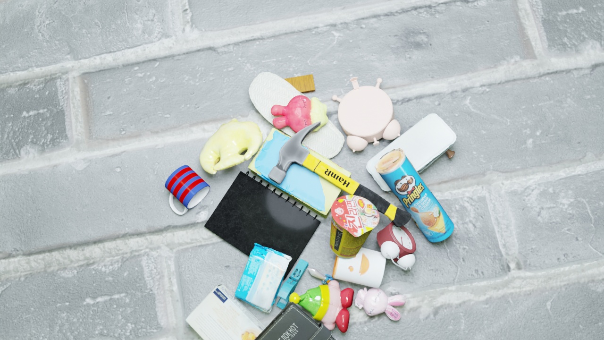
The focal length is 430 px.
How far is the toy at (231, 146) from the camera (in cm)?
103.4
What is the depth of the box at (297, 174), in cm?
102.8
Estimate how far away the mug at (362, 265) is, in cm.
97.4
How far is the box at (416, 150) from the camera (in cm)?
100.7
